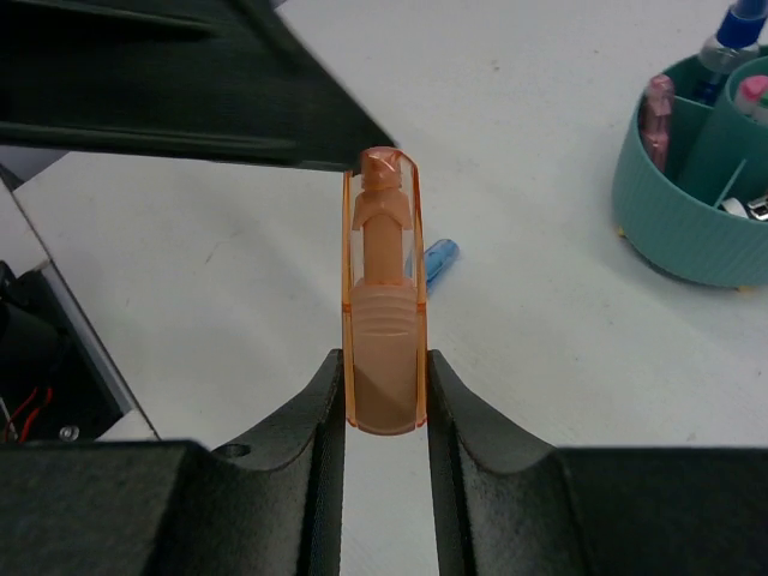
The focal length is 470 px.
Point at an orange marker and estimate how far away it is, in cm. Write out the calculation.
Location: (382, 293)
Endpoints: (381, 148), (386, 433)
Size in the image = √((386 - 381)² + (433 - 148)²) = 285 px
Real size ≈ 8.1 cm
Distance from the camera = focal length × real size / size in the image = 470 × 8.1 / 285 = 13.4 cm
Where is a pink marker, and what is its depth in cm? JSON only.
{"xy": [748, 102], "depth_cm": 25.1}
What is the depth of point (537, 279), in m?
0.364
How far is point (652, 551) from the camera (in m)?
0.030
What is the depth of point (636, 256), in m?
0.358
